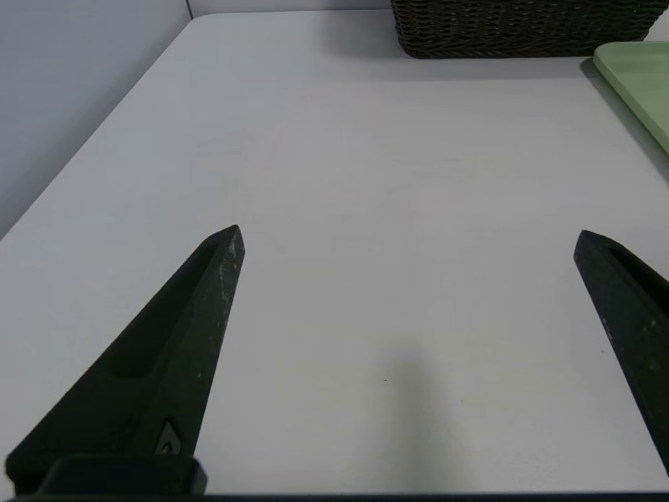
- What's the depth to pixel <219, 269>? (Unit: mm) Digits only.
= 108
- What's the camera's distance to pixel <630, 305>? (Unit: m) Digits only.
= 0.091
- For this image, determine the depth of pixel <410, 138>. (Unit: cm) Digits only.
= 33.2
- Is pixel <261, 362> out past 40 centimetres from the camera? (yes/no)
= no
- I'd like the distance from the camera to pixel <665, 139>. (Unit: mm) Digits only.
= 288
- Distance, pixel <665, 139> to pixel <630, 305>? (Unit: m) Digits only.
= 0.270
